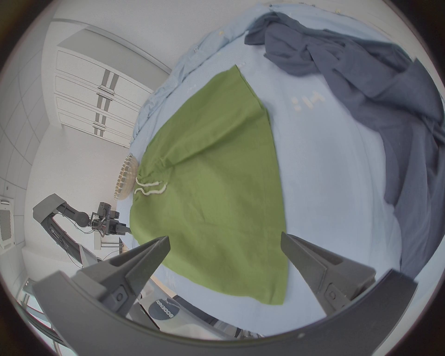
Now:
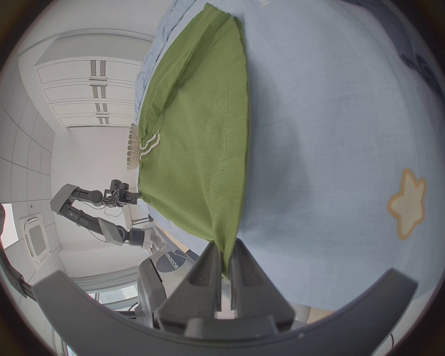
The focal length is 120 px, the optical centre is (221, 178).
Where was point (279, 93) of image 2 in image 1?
[291, 215]
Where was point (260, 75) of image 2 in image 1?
[280, 193]
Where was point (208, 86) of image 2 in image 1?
[231, 177]
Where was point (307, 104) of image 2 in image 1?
[307, 229]
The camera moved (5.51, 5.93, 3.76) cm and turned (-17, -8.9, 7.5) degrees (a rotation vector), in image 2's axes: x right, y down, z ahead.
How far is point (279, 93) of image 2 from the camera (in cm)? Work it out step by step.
Same point in image 1: (291, 215)
Lens distortion: too large to triangulate
Estimated depth: about 7.3 cm
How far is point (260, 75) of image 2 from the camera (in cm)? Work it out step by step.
Same point in image 1: (280, 193)
Lens distortion: too large to triangulate
Estimated depth: about 8.1 cm
